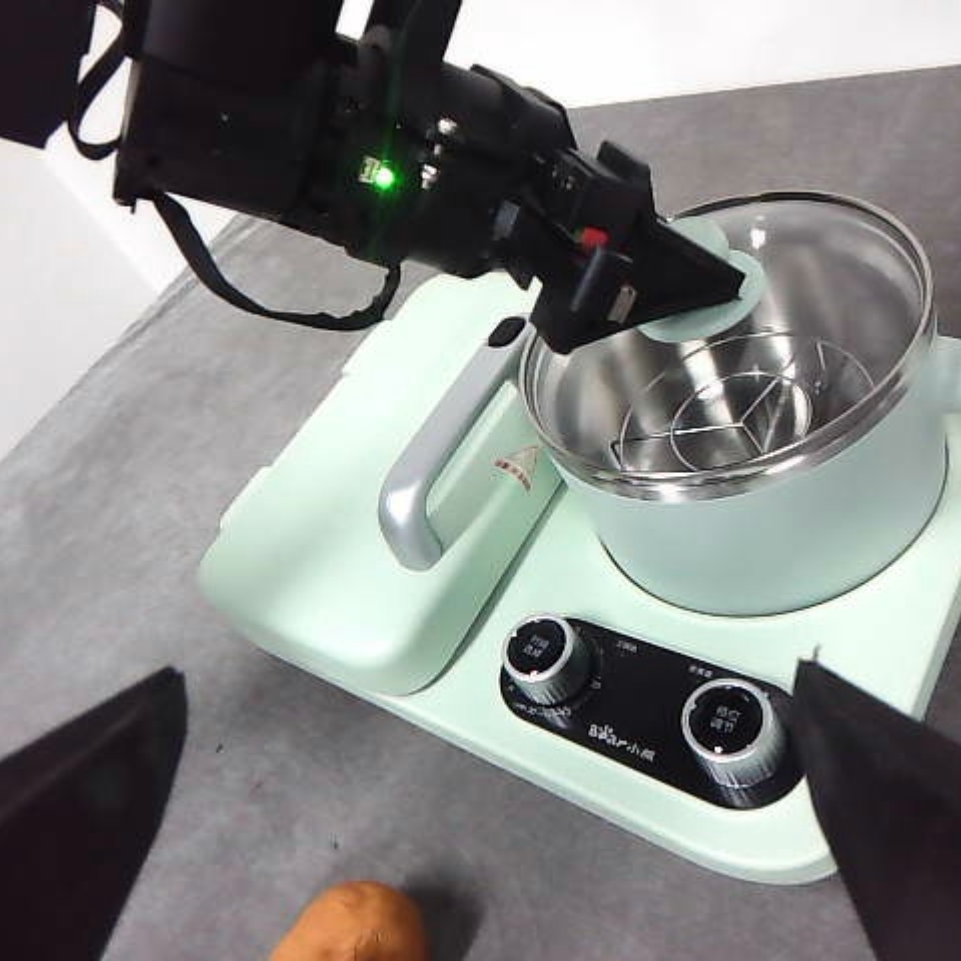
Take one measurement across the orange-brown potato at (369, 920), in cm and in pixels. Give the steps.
Physical span ≈ 5.1 cm
Opposite edges: (297, 920), (421, 920)
Apparent span = 421 - 297 = 124 px
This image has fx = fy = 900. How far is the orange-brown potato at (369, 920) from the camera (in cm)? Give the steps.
Depth = focal length · physical span / apparent span = 900 · 5.1 / 124 = 37.0 cm
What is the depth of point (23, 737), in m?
0.593
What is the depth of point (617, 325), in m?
0.326
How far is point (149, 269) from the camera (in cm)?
157.8
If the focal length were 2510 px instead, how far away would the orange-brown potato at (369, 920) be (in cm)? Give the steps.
Depth = focal length · physical span / apparent span = 2510 · 5.1 / 124 = 103.2 cm
